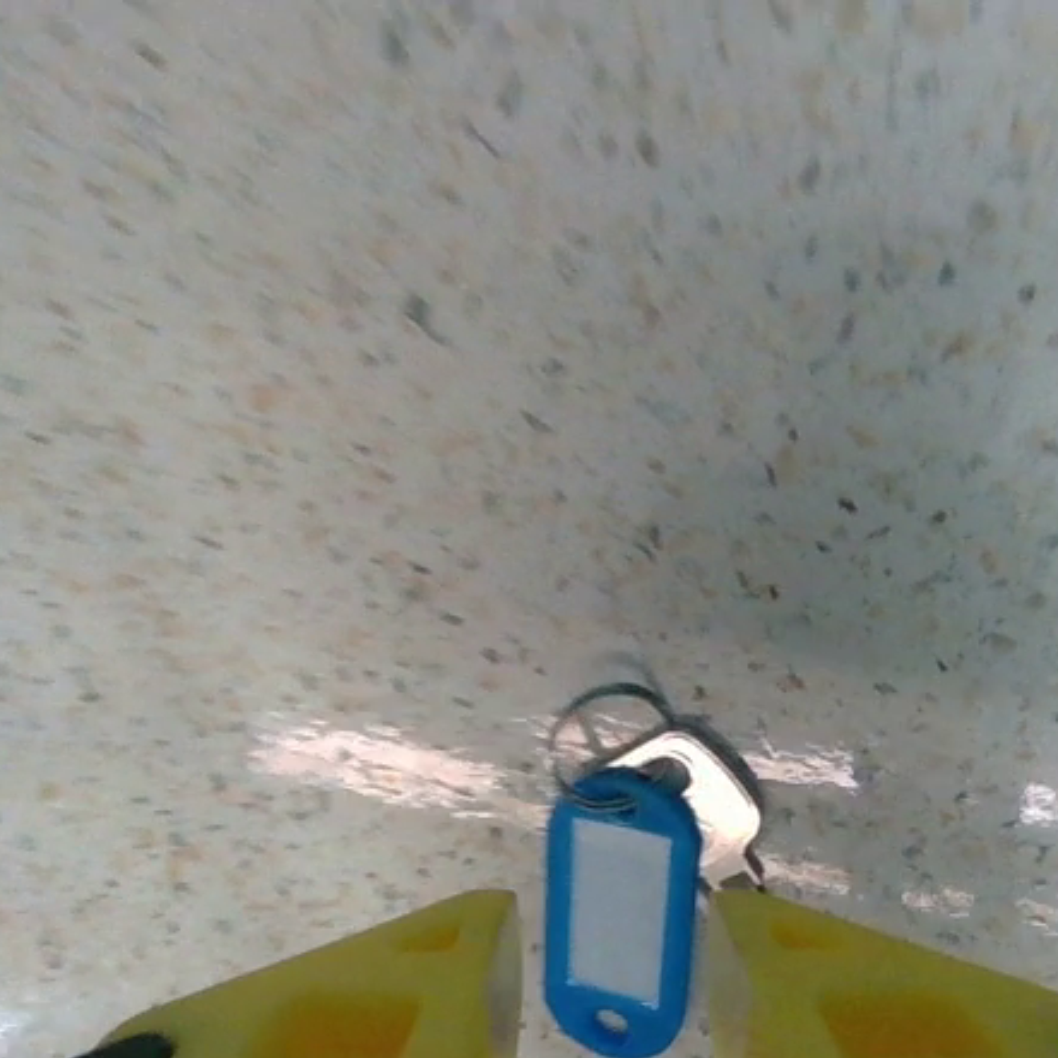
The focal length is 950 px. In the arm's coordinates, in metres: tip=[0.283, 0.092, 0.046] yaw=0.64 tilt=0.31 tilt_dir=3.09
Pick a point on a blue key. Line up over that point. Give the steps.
Blue key: at (621, 878)
Going straight down, the gripper lands at: (676, 771)
Error right in the picture ≈ -0.008 m
Error up in the picture ≈ -0.017 m
Picture right, in the arm's axes = (cos(yaw), sin(yaw)) = (cos(0.64), sin(0.64)) = (0.802, 0.597)
Picture up, in the arm's axes = (-sin(yaw), cos(yaw)) = (-0.597, 0.802)
Move = error right × picture right + error up × picture up = -0.008 × (0.802, 0.597) + (-0.017) × (-0.597, 0.802) = (0.004, -0.018) m
Goal = tip + move = (0.283, 0.092) + (0.004, -0.018) = (0.287, 0.074) m
Distance to move = √(0.004² + (-0.018)²) = 0.018 m
Already lined up (within 0.02 m)? 0.018 < 0.02, so yes
